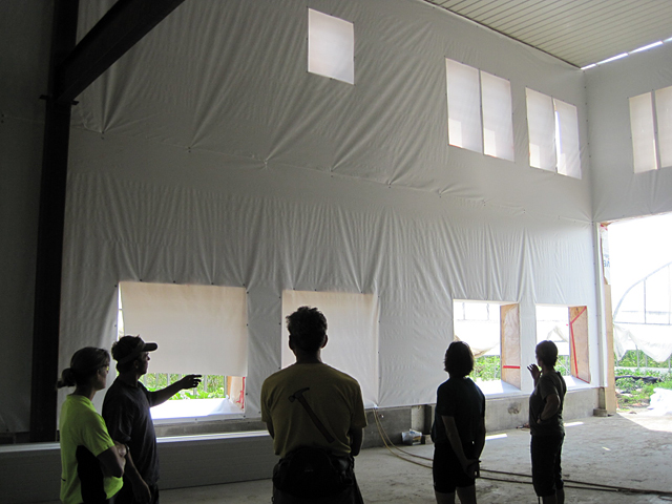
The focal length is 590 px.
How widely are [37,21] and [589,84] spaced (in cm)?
1027

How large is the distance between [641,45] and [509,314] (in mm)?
5644

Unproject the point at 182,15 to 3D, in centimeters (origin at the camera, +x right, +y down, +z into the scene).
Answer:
(-178, -274, 681)

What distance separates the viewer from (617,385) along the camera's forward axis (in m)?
15.6

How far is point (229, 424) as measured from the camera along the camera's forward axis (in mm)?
6621

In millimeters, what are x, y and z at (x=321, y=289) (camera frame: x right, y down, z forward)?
(-184, 484, 7648)

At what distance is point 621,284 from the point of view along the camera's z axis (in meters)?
16.9

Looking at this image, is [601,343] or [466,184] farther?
[601,343]

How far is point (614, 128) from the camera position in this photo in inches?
454

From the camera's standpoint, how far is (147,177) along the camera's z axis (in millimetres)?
6477

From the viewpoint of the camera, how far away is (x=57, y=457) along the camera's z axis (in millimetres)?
5141

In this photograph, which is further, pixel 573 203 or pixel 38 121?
pixel 573 203

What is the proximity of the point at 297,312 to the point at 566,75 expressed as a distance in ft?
36.9

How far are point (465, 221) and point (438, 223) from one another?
0.63m

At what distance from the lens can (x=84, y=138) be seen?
241 inches

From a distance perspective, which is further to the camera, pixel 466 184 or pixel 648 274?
pixel 648 274

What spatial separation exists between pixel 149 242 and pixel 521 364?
659 centimetres

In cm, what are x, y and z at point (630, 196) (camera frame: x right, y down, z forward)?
(559, -105, 1119)

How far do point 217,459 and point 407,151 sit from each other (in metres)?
5.15

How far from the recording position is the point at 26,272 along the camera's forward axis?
568 centimetres

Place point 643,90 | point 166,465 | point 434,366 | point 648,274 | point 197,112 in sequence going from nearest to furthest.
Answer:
point 166,465, point 197,112, point 434,366, point 643,90, point 648,274

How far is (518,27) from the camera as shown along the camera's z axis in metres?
10.4

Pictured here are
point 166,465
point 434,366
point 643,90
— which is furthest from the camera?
point 643,90
